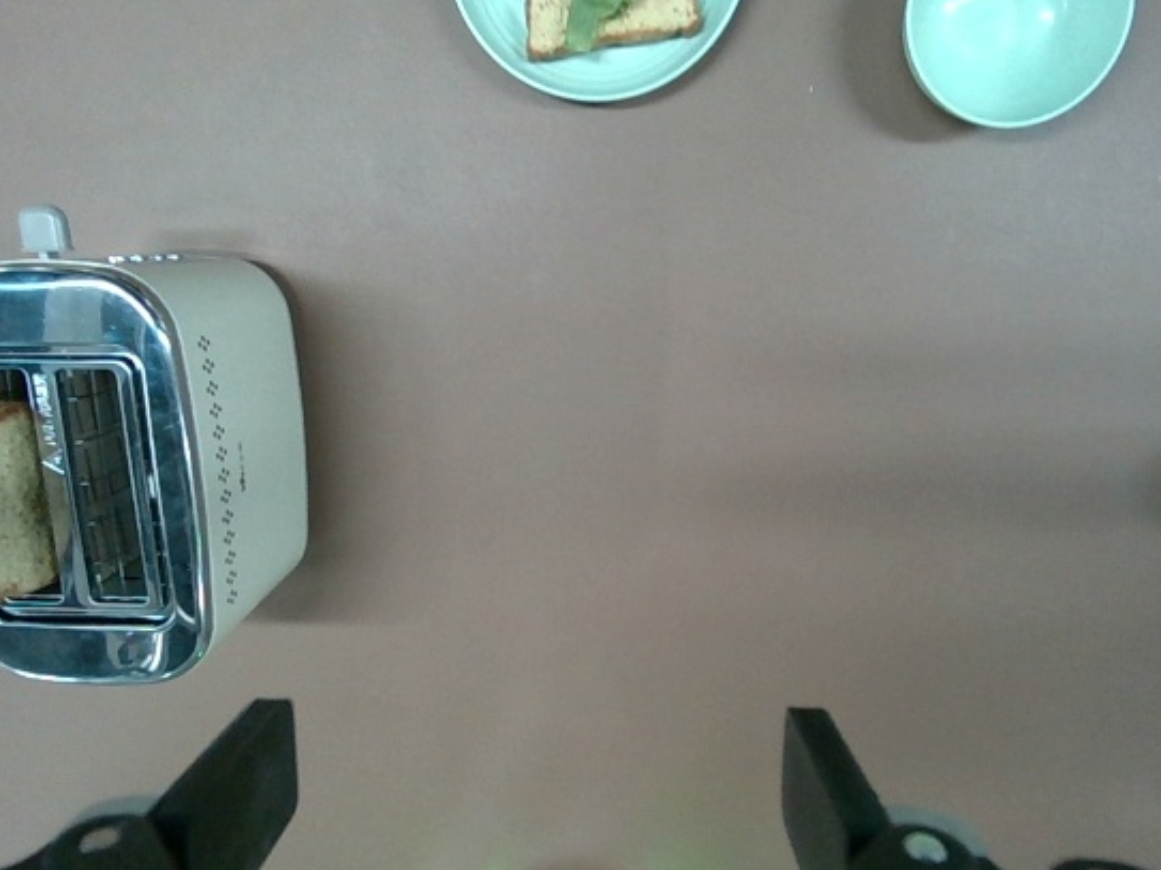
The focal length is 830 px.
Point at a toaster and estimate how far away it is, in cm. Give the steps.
Pixel: (150, 364)
Edge pixels: (93, 259), (146, 681)
Size in the image = sqrt((146 - 93)^2 + (681 - 259)^2) = 425 px
Actual size ≈ 24.8 cm
Depth = focal length * actual size / size in the image = 830 * 24.8 / 425 = 48.4 cm
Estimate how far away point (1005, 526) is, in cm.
62.9
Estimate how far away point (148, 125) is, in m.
0.586
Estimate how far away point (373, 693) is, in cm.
68.5
